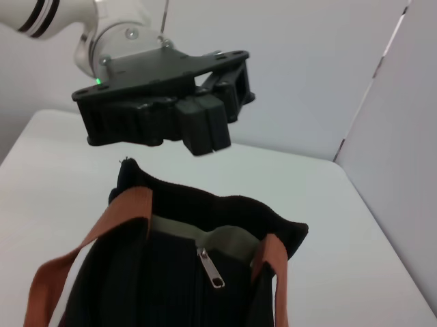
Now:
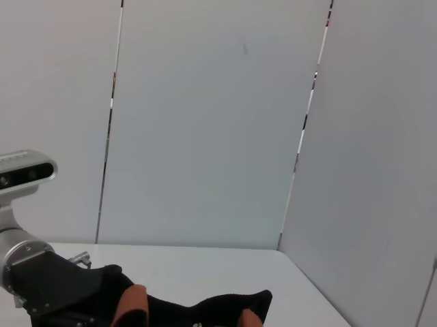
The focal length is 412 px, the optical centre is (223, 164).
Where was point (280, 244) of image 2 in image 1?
[338, 156]
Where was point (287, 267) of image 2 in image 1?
[341, 182]
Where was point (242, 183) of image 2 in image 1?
[309, 84]
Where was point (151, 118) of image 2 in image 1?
out of view
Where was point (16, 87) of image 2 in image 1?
out of view
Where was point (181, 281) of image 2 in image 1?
[226, 180]
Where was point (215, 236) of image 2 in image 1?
[268, 137]
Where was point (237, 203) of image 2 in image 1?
[299, 105]
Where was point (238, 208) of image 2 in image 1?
[299, 111]
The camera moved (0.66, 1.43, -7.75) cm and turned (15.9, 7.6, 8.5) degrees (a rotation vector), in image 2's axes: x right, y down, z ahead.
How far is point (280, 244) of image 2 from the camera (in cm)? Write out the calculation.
In image 1: (338, 156)
Lens distortion: small
Without the rotation = (338, 156) rotated by (-15.9, -7.6, -8.5) degrees = (289, 258)
Disparity in y = 258 - 244 = 14 px
Pixels from centre = 258 - 164 = 94 px
Depth = (focal length * move down - pixels from centre * move ahead) / disparity = (412 * 1.43 - 94 * (-7.75)) / 14 = (589.16 - (-728.5)) / 14 = 1317.66 / 14 = 94.1 cm
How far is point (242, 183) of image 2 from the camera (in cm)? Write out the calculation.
In image 1: (309, 84)
Lens distortion: small
Without the rotation = (309, 84) rotated by (-15.9, -7.6, -8.5) degrees = (248, 192)
Disparity in y = 192 - 183 = 9 px, too small to triangulate
Depth by eye: about 88.3 cm
